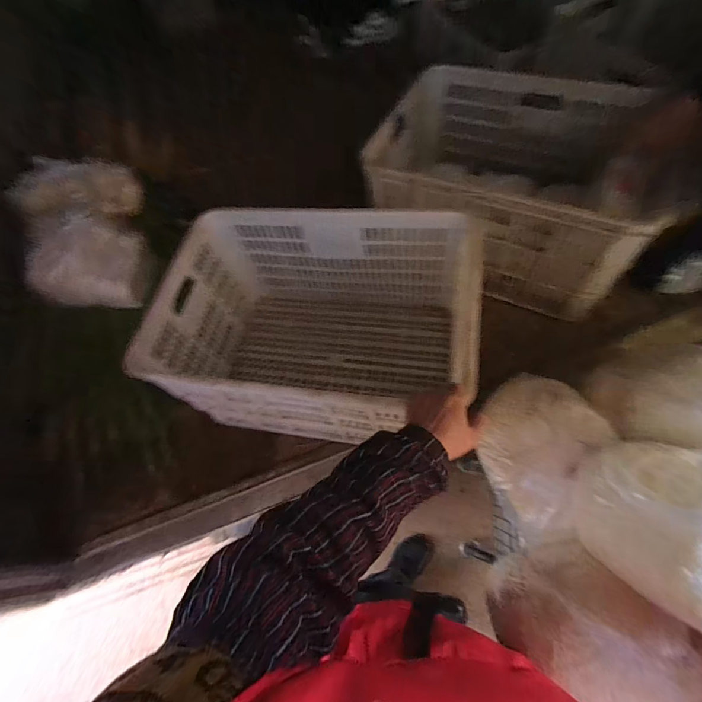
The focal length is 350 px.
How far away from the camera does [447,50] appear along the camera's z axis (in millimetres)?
1323

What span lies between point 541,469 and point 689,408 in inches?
8.56

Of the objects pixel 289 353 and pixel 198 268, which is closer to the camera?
pixel 198 268

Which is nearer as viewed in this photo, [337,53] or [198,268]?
[198,268]

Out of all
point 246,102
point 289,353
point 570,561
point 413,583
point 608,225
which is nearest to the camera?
point 570,561

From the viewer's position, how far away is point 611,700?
43.6 cm

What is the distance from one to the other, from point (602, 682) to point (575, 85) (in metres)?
1.079

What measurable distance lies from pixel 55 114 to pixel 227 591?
62.29 inches

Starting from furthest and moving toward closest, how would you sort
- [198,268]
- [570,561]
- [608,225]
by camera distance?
[198,268]
[608,225]
[570,561]

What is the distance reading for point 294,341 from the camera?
3.091 feet

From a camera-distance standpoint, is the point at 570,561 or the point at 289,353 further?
the point at 289,353

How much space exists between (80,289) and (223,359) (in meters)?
0.386

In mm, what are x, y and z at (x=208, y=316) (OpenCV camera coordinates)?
(-332, -79, 817)

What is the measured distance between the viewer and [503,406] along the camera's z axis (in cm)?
57.9

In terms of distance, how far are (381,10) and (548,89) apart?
107.5cm

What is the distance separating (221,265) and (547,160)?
0.840 m

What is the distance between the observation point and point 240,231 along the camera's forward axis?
0.788 m

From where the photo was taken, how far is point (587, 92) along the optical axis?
2.535 ft

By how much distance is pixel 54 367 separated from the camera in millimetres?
834

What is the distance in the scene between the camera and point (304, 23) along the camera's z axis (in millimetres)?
1395

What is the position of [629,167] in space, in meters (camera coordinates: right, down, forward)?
(0.539, -0.355, 0.680)

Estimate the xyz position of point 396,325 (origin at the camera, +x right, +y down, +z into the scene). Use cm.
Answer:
(12.4, -6.8, 94.8)

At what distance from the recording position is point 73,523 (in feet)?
2.611
